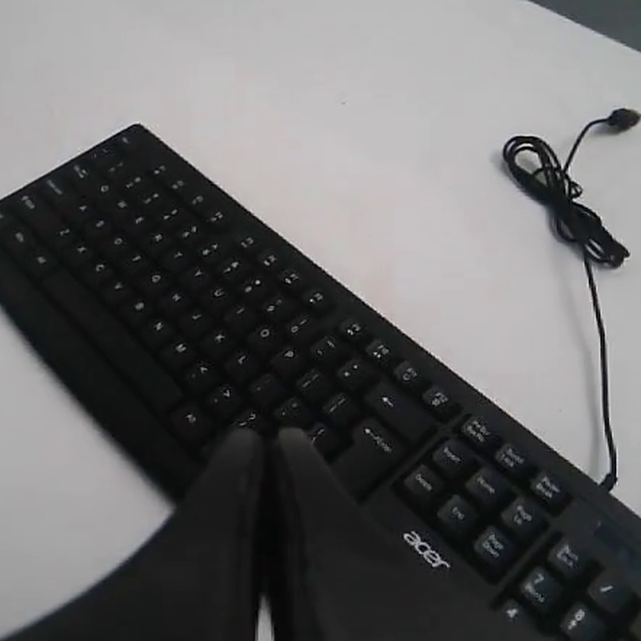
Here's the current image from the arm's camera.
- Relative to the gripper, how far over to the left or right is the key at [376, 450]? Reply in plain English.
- Should be 57 millimeters to the right.
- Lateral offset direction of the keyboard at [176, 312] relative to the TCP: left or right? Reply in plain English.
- Left, no doubt.
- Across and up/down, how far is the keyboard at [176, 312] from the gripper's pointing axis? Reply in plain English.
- Go 41 millimeters to the left and 58 millimeters down.
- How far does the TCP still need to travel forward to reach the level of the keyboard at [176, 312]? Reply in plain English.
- Something like 262 millimeters.
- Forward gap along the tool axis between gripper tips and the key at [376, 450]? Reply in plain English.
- 187 millimeters forward.
